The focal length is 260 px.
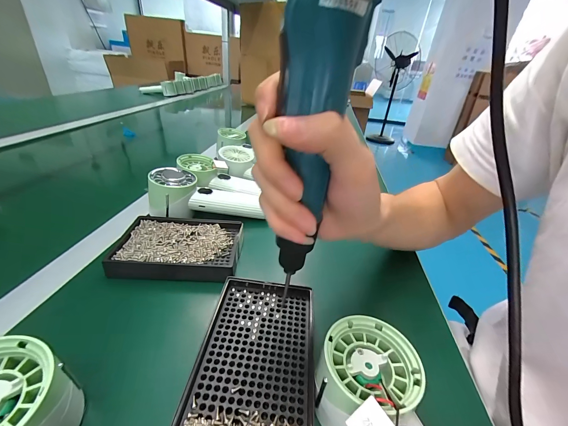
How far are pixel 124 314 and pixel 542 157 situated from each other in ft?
1.370

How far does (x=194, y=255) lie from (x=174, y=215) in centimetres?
9.3

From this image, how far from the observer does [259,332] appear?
0.225m

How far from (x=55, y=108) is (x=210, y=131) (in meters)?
0.838

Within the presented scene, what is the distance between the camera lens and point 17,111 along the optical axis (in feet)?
4.435

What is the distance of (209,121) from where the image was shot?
1744 mm

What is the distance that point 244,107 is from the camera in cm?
128.4

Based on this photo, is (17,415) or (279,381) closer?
(17,415)

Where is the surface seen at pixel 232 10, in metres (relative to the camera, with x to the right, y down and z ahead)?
(-0.309, -1.217, 1.533)

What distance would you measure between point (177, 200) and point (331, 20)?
0.295 meters

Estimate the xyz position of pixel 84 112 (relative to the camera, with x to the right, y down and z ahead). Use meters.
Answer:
(-1.135, -0.571, 1.451)

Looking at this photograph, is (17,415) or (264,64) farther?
(264,64)

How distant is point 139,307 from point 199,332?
0.066 metres

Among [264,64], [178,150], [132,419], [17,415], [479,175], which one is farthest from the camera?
[178,150]

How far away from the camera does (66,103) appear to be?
1.402 metres

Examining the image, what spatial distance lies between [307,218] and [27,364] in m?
0.189

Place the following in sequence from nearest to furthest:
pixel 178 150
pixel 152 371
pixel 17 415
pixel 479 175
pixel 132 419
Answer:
1. pixel 17 415
2. pixel 132 419
3. pixel 152 371
4. pixel 479 175
5. pixel 178 150

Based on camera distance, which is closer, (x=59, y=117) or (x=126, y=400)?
(x=126, y=400)

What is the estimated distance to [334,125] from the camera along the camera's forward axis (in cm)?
13.1

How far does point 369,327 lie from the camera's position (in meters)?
0.195

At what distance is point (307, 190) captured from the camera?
0.167 metres

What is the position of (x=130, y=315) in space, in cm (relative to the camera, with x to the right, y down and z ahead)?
(-14.8, 9.9, 24.5)

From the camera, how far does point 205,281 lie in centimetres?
28.7
